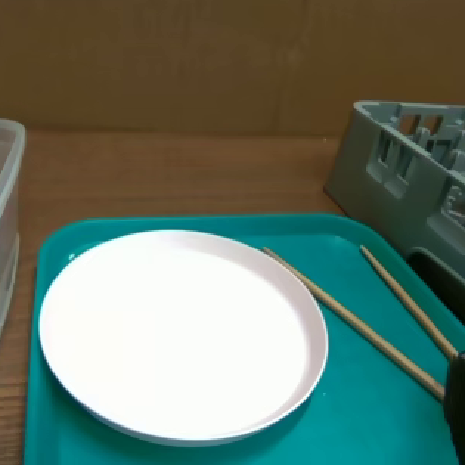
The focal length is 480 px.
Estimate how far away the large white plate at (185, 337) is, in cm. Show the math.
Actual span ~ 18.4 cm
Edges: (40, 338), (326, 338)
Apparent span = 326 - 40 = 286 px
Distance from the camera = focal length * actual span / apparent span = 480 * 18.4 / 286 = 30.9 cm
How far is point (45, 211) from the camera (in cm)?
43.7
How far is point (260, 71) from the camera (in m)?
0.625
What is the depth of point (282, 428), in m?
0.277
